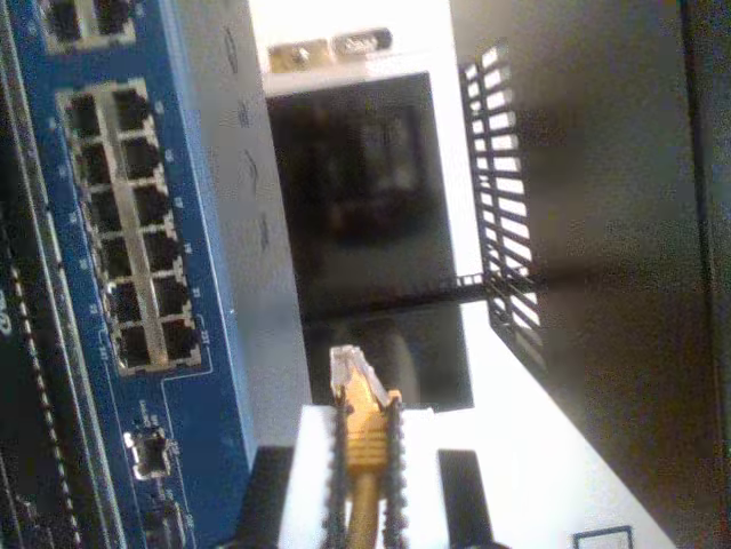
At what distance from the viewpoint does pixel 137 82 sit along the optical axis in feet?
0.661

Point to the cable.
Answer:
[363, 439]

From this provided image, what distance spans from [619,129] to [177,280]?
0.592ft

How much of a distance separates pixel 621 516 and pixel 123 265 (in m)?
3.069

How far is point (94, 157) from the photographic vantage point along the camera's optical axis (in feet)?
0.670

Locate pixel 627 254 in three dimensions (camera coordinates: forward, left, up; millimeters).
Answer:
(290, -105, 7)

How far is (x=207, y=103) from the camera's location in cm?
23.5

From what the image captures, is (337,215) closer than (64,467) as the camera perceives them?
No

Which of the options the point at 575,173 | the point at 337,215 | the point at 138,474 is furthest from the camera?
the point at 337,215

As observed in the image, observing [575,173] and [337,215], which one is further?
[337,215]

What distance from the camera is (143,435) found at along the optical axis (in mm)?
219

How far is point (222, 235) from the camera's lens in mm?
226

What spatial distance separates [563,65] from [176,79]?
200 millimetres

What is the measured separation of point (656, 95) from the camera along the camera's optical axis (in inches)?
9.72

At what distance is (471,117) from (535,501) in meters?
2.548

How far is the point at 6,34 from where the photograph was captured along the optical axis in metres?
0.195

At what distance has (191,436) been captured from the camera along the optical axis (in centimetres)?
22.0

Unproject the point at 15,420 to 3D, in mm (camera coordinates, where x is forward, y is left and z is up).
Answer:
(205, 105, -43)
